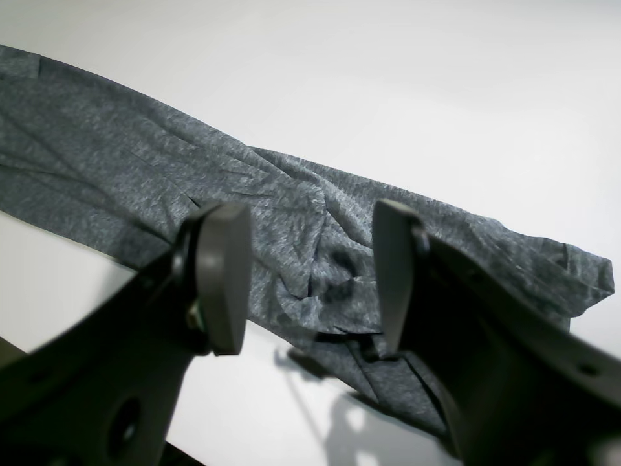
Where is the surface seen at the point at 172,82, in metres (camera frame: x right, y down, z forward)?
(-0.147, -0.160, 0.376)

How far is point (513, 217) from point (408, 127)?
121 millimetres

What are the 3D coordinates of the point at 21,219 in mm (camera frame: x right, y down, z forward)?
(-289, -13, 350)

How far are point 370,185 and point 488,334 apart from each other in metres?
0.26

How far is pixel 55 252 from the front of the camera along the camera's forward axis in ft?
1.11

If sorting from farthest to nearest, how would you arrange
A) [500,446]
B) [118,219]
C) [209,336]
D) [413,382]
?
1. [118,219]
2. [413,382]
3. [209,336]
4. [500,446]

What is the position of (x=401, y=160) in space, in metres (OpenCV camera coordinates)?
(0.082, -0.066, 0.323)

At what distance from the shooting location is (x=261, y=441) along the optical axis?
26.6 centimetres

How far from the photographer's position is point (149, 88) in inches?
14.84

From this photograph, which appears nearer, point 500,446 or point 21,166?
point 500,446

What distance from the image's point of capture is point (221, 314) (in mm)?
86

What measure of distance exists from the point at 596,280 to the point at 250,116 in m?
0.32

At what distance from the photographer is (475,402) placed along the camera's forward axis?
7.0 centimetres

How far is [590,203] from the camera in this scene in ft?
0.98

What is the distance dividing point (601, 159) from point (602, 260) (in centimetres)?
11.5

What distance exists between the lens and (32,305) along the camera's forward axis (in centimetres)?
32.4

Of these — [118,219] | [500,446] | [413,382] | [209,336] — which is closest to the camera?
[500,446]

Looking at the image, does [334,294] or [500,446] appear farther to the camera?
[334,294]

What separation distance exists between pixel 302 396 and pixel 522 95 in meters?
0.33

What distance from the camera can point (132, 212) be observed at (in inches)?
12.87

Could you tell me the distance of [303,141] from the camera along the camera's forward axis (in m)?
0.34

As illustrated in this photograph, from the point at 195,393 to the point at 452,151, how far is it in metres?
0.30

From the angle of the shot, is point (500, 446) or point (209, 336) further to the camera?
point (209, 336)
